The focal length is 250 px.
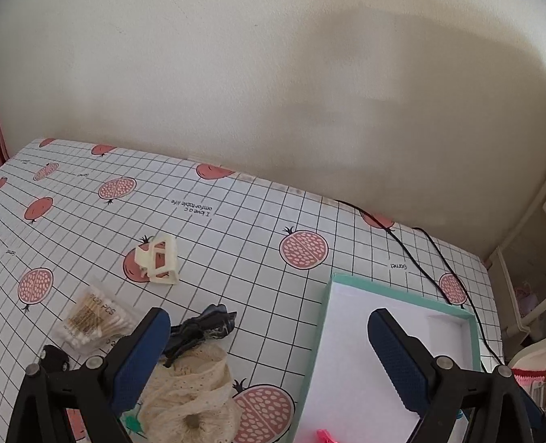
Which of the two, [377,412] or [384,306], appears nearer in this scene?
[377,412]

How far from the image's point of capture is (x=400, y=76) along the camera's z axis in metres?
0.307

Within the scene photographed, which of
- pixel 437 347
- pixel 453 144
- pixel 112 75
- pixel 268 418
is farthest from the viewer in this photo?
pixel 112 75

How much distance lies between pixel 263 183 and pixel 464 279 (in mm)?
390

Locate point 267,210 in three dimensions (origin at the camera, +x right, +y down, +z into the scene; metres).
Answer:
(-0.009, -0.016, 0.368)

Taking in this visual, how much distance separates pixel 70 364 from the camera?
0.527 feet

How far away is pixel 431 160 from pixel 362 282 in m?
0.287

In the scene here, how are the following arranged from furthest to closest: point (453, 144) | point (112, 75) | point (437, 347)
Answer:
point (112, 75), point (453, 144), point (437, 347)

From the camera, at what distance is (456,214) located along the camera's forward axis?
41.9cm

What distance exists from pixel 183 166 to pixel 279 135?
0.184 meters

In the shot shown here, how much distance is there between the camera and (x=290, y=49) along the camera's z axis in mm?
332

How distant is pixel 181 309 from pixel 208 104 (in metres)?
0.375

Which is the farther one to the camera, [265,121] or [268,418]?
[265,121]

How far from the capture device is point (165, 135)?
1.634 ft

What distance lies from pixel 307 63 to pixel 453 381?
0.422m

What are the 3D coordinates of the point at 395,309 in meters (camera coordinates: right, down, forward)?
(0.152, 0.105, 0.266)

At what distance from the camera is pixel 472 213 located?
0.403 m

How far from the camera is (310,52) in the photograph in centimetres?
32.7

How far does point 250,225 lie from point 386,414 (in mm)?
291

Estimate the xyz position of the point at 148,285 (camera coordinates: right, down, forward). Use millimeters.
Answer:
(-142, 71, 251)

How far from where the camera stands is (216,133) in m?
0.471

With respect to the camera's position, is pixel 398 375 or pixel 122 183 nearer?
pixel 398 375

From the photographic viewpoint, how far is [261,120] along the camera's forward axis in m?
0.431
